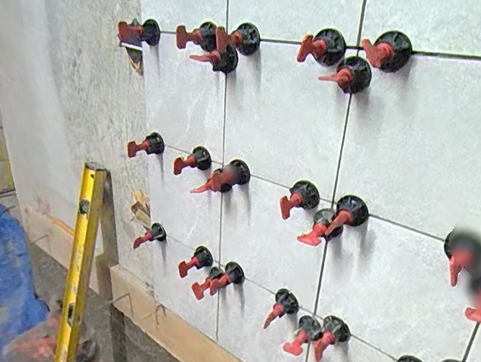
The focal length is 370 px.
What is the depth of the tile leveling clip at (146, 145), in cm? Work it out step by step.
Edge pixels: (126, 147), (164, 142)
Real size ≈ 5.3 cm
Size in pixels = √((164 − 126)² + (147 − 142)²) = 38 px
Distance = focal length × real size ÷ size in pixels = 370 × 5.3 ÷ 38 = 51.6 cm
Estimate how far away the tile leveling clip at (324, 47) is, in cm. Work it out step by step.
Edge pixels: (299, 49), (346, 49)
Real size ≈ 4.1 cm
Size in pixels = 346 − 299 = 47 px
Distance = focal length × real size ÷ size in pixels = 370 × 4.1 ÷ 47 = 32.3 cm
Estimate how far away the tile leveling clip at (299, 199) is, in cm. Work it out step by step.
Edge pixels: (279, 205), (318, 190)
Real size ≈ 4.2 cm
Size in pixels = √((318 − 279)² + (205 − 190)²) = 42 px
Distance = focal length × real size ÷ size in pixels = 370 × 4.2 ÷ 42 = 37.0 cm
